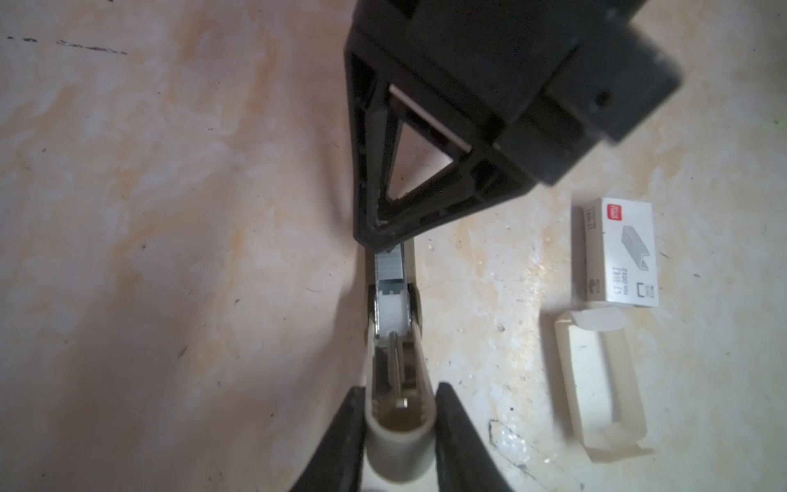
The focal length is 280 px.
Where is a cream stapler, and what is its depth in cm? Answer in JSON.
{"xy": [398, 443], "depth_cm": 7.5}
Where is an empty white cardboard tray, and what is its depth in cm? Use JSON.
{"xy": [597, 383], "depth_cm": 15.1}
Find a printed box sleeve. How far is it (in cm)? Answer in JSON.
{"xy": [617, 251], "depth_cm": 15.0}
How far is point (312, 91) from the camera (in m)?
0.174
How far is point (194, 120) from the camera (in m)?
0.166
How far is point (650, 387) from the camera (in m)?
0.153
